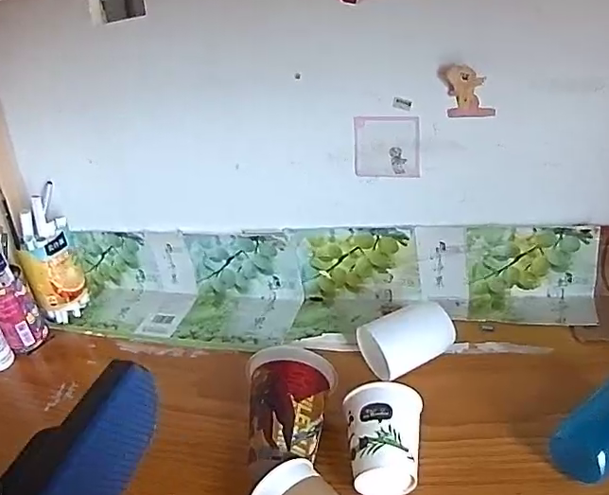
Point [511, 192] lies at roughly 24.0 inches from the camera.
Point [175, 419] lies at roughly 23.8 inches from the camera.
Point [443, 289] lies at roughly 27.4 inches from the camera.
Point [302, 163] lies at roughly 26.2 inches from the camera.
Point [581, 38] lies at roughly 19.8 inches from the camera.
Point [60, 6] lies at roughly 25.6 inches from the camera.
The distance between the lens and point [424, 386] is 23.1 inches.
